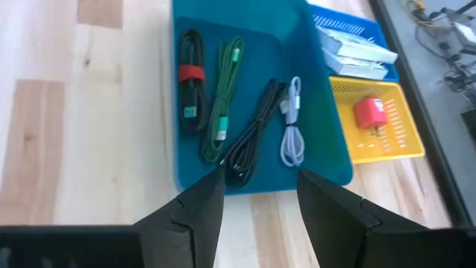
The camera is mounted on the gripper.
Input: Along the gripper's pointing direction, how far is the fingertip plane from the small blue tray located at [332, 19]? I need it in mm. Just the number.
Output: 325
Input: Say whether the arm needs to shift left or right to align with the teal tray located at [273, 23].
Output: right
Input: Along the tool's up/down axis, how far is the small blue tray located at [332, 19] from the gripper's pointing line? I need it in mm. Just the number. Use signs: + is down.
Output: -93
